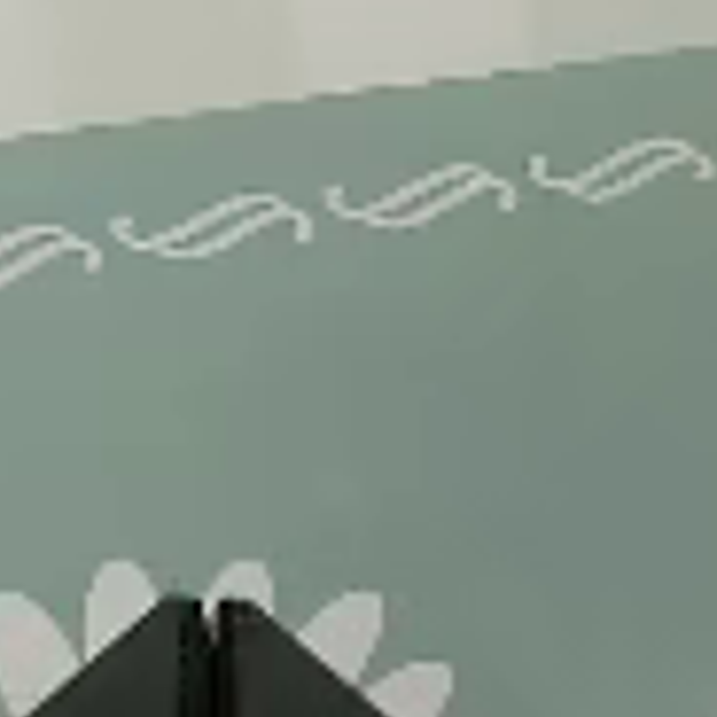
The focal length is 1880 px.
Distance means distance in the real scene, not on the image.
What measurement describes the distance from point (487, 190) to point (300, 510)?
6.1 cm

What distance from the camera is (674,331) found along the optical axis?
0.325 m

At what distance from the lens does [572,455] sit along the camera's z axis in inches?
12.79

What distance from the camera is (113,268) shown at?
0.973 feet

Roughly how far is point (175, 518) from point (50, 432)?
0.084ft

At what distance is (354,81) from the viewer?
30.1cm

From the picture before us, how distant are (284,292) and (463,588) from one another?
62 millimetres

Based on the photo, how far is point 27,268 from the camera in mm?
293

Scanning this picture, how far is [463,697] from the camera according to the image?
329 mm

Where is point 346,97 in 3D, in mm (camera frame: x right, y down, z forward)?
(-2, -42, 301)

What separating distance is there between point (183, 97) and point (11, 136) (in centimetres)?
2.8

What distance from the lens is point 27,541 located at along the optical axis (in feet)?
0.989

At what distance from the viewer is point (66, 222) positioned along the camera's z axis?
293 millimetres

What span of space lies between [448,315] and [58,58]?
7.7 cm

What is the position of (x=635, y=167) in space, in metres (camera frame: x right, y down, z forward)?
(0.046, -0.032, 0.317)

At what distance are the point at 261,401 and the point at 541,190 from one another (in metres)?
0.058

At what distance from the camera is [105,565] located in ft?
1.003

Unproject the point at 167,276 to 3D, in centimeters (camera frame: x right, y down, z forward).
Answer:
(-3.1, -1.3, 29.9)
